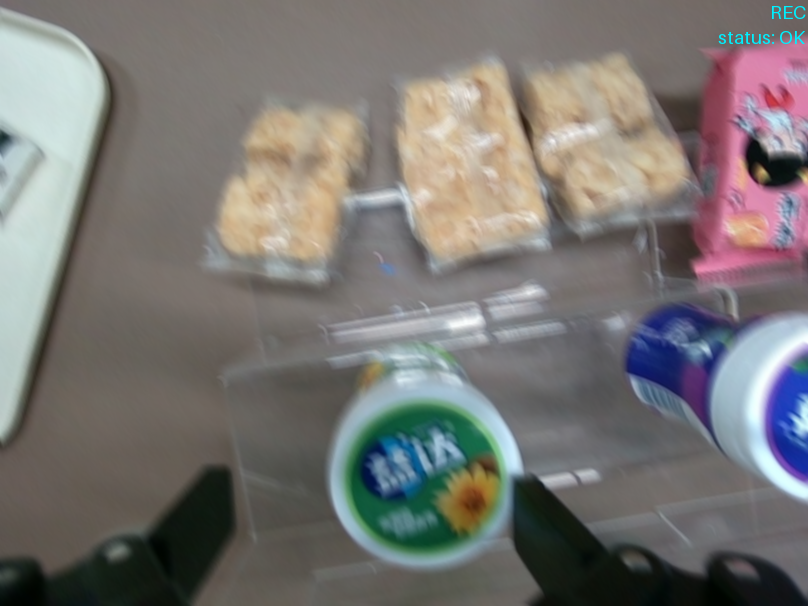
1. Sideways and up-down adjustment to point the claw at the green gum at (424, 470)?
right: 1.4 cm and up: 0.7 cm
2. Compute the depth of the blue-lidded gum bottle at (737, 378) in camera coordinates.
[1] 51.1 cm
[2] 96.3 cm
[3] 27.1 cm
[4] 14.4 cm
4
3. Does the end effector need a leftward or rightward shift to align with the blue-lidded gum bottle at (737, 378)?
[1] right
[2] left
1
